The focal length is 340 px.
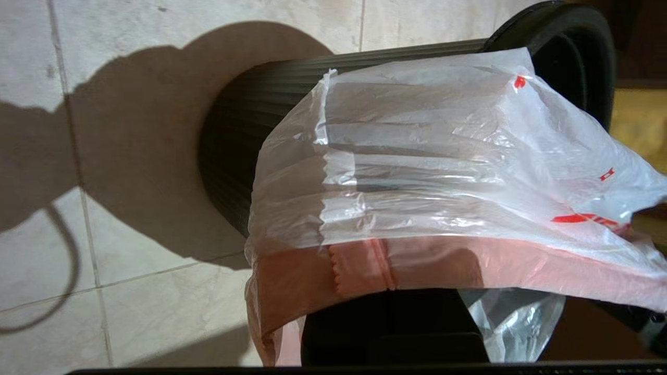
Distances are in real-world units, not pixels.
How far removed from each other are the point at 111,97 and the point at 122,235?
15.1 cm

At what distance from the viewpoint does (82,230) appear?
35.3cm

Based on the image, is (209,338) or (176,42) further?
(209,338)

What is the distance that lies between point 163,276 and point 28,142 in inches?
7.87

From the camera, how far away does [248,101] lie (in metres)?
0.343

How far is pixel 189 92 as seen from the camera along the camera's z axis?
37.6cm

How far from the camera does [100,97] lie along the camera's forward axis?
32.9cm

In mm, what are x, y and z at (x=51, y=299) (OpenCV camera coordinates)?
(-299, 114, 354)

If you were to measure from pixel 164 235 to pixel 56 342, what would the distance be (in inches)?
6.17

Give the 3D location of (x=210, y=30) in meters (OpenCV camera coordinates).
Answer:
(-0.136, -0.178, 0.369)

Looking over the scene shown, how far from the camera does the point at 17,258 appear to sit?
0.327 meters

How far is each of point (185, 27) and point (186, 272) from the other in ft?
0.959

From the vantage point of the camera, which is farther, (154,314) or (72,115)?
(154,314)

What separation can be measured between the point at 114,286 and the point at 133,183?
4.91 inches

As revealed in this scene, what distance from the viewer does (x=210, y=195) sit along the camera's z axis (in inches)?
16.10

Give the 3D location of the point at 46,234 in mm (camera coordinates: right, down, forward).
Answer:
(-288, 42, 334)

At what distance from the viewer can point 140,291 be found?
0.408 metres

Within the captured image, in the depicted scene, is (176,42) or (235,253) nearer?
(176,42)

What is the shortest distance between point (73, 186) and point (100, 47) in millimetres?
139

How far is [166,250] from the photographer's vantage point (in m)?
0.413

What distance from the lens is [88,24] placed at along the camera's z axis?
306mm
